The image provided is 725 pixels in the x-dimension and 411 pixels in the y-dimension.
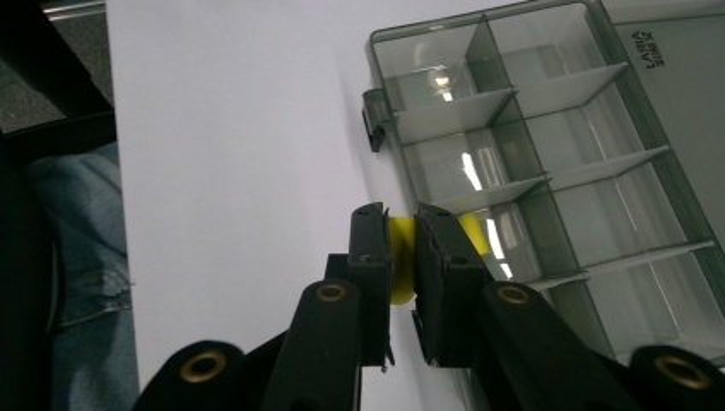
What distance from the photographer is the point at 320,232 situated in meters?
0.212

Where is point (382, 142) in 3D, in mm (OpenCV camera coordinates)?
(11, -35, 208)

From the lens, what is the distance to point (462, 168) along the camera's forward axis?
220 millimetres

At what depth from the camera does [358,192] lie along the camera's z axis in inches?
8.60

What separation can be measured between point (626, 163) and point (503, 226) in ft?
0.223

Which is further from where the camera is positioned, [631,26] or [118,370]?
[118,370]

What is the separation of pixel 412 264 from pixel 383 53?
0.158 metres

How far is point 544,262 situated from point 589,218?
0.139 feet

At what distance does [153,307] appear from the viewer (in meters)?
0.202

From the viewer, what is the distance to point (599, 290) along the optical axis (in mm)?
202

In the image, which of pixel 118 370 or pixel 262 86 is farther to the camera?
pixel 118 370

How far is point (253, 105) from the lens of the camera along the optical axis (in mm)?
233

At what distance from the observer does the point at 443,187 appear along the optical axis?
218 millimetres

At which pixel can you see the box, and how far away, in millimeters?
(549, 154), 222 millimeters

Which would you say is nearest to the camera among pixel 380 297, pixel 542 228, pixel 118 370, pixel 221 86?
pixel 380 297

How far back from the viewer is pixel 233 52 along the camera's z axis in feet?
0.796

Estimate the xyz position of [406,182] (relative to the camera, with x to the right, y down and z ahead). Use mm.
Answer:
(22, -11, 183)

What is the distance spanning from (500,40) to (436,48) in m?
0.041
